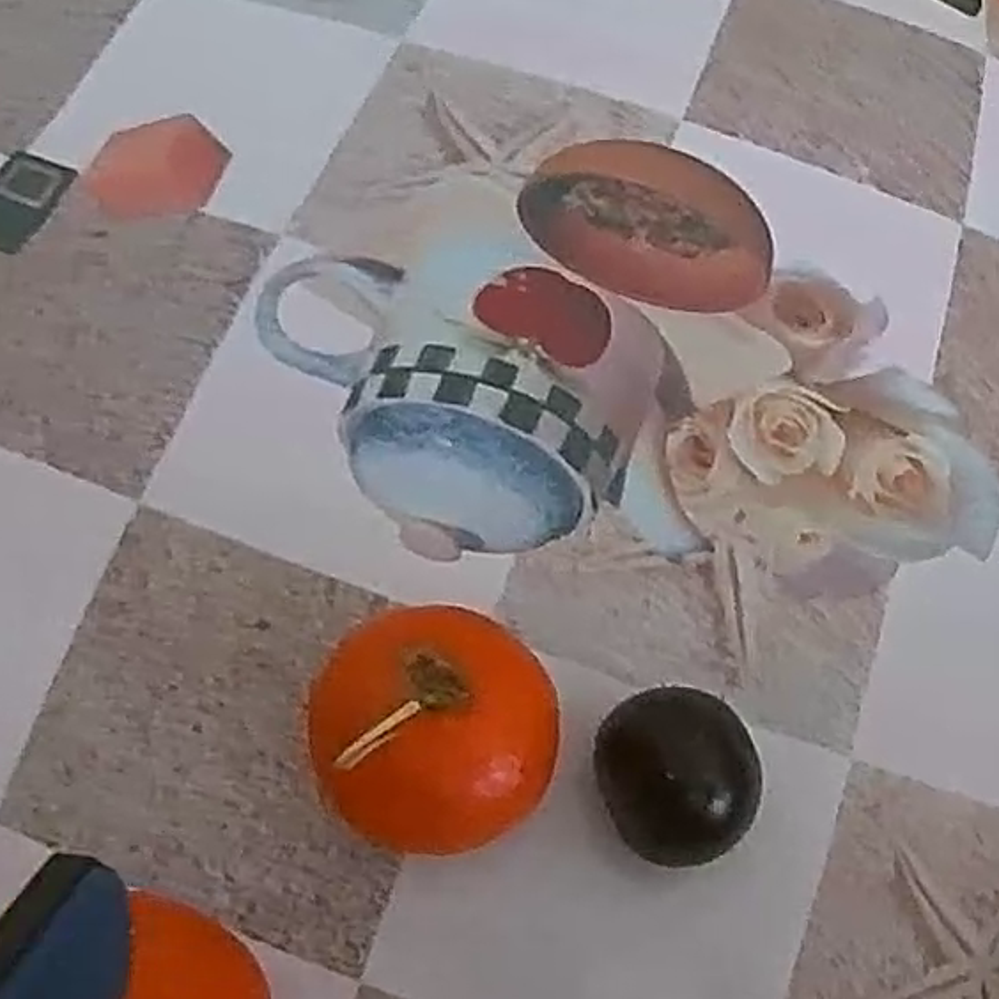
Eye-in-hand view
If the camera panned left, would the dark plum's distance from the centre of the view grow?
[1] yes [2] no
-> [1] yes
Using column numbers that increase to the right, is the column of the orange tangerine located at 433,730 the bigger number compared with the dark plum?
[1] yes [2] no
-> [2] no
